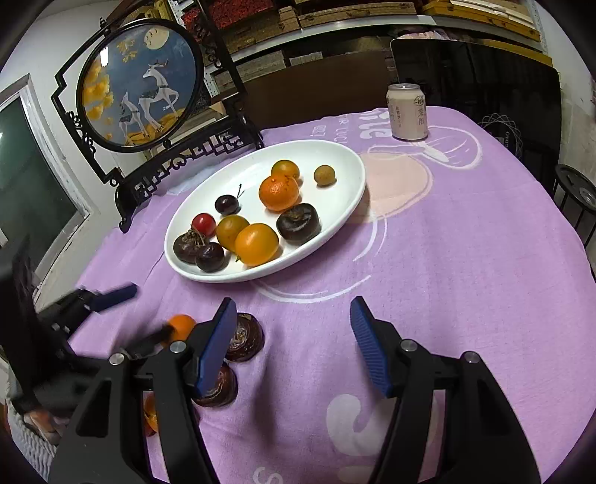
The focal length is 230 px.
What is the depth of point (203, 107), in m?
1.015
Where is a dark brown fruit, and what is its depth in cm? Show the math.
Pixel: (298, 224)
Endpoints: (280, 234), (317, 213)
Size in the image = sqrt((317 - 280)**2 + (234 - 213)**2) = 43 px
Real size ~ 3.8 cm
Depth = focal length * real size / size in the image = 230 * 3.8 / 43 = 20.3 cm
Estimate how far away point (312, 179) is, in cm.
29.0
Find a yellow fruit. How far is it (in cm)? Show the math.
Pixel: (230, 226)
Endpoints: (222, 246), (238, 215)
Size in the image = sqrt((238 - 222)**2 + (246 - 215)**2) = 35 px
Real size ~ 3.5 cm
Depth = focal length * real size / size in the image = 230 * 3.5 / 35 = 23.0 cm
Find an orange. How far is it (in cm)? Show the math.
Pixel: (278, 190)
Endpoints: (261, 201), (297, 182)
Size in the image = sqrt((297 - 261)**2 + (201 - 182)**2) = 41 px
Real size ~ 4.5 cm
Depth = focal length * real size / size in the image = 230 * 4.5 / 41 = 25.2 cm
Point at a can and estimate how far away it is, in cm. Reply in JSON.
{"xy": [406, 103], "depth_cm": 26.6}
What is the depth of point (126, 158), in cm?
109.7
